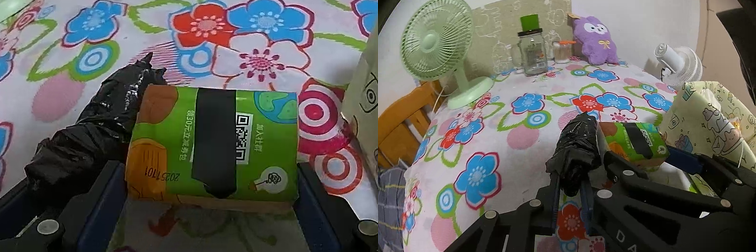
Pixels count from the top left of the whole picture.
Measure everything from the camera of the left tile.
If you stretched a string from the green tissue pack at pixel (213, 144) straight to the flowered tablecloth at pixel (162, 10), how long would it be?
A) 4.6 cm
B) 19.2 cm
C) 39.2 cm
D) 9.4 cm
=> B)
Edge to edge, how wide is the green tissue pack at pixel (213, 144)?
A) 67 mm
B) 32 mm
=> A)
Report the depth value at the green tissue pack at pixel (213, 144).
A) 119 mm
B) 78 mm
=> A)
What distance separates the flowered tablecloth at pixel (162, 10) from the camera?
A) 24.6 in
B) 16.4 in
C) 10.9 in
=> C)
